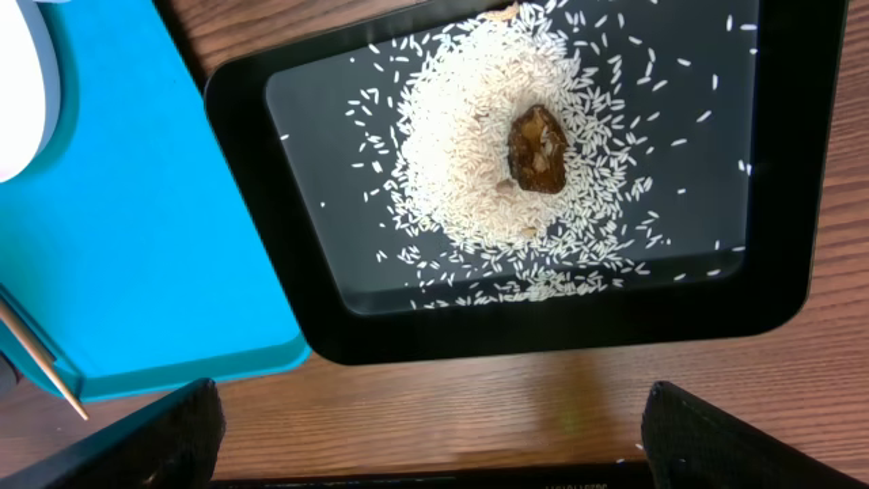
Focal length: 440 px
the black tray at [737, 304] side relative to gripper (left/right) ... right
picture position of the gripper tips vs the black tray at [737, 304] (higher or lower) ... lower
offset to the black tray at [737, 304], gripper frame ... 16.9 cm to the right, 6.1 cm down and 13.5 cm forward
